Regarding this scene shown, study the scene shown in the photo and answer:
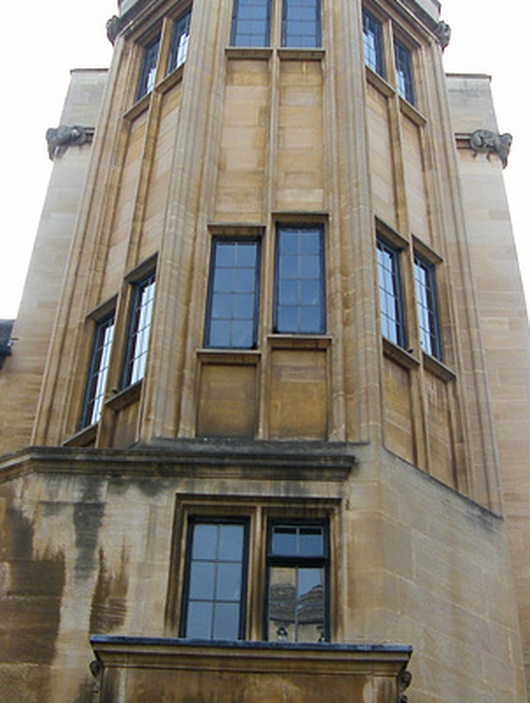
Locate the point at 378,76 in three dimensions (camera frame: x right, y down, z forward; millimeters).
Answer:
(1969, -4802, 16553)

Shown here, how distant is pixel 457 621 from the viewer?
34.3 ft

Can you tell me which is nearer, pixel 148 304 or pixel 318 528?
pixel 318 528

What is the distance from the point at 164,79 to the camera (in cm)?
1644

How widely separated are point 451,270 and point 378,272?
200 cm

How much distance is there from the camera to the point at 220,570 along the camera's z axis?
10.3 metres

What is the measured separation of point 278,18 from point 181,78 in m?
2.16

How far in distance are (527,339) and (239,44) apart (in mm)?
7462

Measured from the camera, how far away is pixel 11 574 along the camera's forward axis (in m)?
9.82

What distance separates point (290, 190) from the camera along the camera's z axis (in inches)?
560

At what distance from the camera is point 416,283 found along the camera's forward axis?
570 inches

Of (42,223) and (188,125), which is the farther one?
(42,223)

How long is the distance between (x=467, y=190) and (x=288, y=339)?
9237mm

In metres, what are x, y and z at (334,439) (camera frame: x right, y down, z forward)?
(0.85, 1.08, 11.33)

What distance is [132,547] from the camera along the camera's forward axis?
10056 millimetres

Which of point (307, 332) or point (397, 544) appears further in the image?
point (307, 332)

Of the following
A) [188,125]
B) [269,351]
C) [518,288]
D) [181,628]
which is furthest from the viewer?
[518,288]

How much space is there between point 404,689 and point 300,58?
10961 mm

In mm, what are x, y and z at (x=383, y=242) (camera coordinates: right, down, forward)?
(1789, -1640, 14213)

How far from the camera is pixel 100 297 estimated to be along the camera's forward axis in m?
14.5

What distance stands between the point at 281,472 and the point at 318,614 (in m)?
1.69

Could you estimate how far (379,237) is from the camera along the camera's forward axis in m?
14.2

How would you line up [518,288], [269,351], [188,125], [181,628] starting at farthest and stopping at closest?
[518,288] → [188,125] → [269,351] → [181,628]
